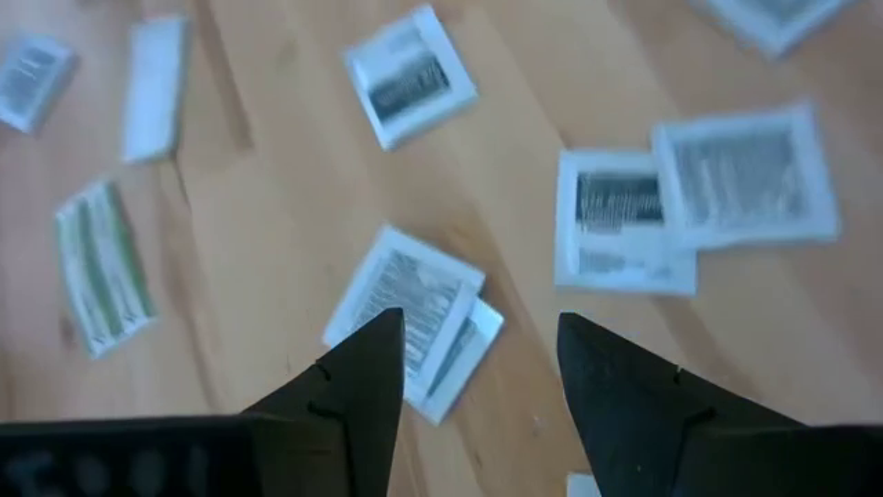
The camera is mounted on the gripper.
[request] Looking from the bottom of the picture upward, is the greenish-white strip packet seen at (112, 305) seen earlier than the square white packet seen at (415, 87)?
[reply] yes
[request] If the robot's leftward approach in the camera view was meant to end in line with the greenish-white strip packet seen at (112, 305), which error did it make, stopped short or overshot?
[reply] stopped short
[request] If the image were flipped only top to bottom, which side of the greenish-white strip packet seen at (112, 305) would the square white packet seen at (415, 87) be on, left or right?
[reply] right
